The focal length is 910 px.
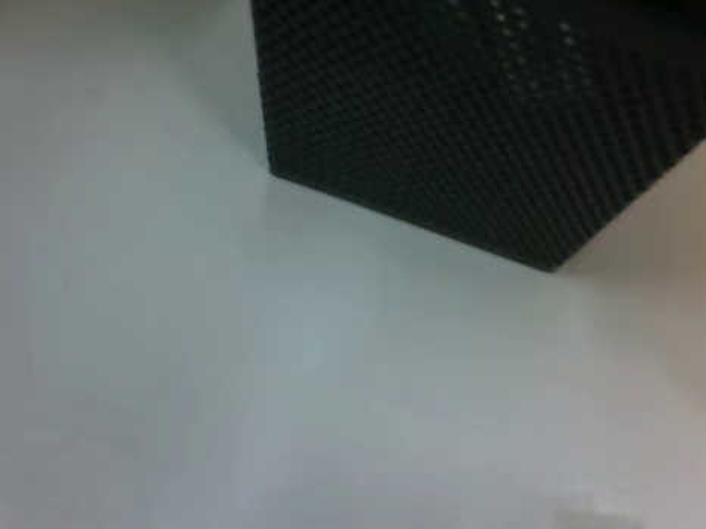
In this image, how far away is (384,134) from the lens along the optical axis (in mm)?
169

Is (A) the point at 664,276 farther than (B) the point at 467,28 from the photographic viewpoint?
Yes

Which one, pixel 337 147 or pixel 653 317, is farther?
pixel 653 317

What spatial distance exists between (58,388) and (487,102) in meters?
0.117

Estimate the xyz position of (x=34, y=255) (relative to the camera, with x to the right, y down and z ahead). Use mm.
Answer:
(-72, -2, 211)

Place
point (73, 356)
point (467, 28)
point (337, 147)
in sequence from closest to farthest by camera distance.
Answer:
point (467, 28) → point (337, 147) → point (73, 356)

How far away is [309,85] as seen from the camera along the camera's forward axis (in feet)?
0.524

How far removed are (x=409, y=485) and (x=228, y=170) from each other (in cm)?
8.4

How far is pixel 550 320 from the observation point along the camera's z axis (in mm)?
212

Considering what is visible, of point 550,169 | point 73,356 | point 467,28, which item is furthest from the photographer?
point 73,356

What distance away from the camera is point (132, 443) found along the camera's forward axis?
0.201 metres

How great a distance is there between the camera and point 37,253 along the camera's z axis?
21.1 cm

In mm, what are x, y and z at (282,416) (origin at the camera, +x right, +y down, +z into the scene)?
(-16, 34, 204)

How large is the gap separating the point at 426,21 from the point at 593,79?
0.081ft

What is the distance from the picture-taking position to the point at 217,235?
0.701 feet

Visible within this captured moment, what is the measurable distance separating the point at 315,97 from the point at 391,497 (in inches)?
3.54

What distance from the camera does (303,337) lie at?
209 millimetres

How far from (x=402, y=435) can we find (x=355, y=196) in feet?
0.180

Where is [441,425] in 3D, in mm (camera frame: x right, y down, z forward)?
(20, 36, 205)

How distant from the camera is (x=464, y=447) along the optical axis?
20.4cm

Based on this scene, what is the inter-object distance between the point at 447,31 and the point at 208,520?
120mm

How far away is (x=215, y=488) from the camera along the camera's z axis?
200 mm
